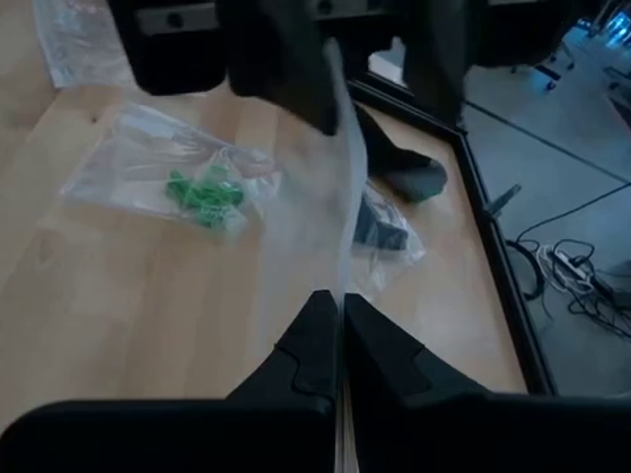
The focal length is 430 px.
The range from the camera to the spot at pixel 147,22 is 0.17 metres.
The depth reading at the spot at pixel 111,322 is 0.29 metres.
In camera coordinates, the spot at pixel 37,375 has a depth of 0.25 metres.
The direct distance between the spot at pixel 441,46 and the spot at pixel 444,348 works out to 0.35 metres.
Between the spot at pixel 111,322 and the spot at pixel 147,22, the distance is 0.20 metres.
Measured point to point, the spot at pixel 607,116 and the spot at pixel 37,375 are 5.01 metres apart.
